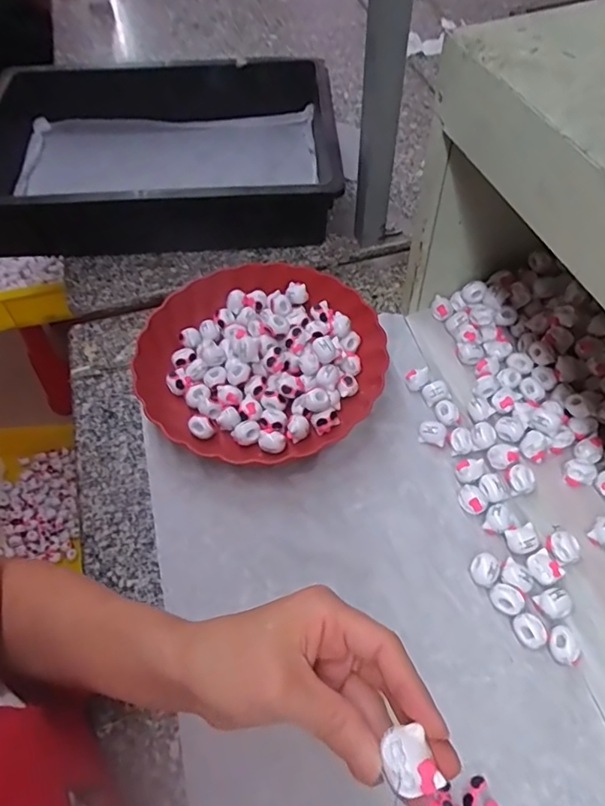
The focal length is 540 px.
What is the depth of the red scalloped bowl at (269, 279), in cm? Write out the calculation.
Edge pixels: (132, 364), (388, 364)
Physical size ≈ 26.3 cm
Apparent size = 388 - 132 = 256 px
Distance = focal length * physical size / apparent size = 540 * 26.3 / 256 = 55.5 cm
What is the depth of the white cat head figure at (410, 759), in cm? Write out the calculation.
Edge pixels: (398, 725), (436, 805)
Physical size ≈ 3.7 cm
Apparent size = sqrt((436 - 398)^2 + (805 - 725)^2) = 89 px
Distance = focal length * physical size / apparent size = 540 * 3.7 / 89 = 22.4 cm
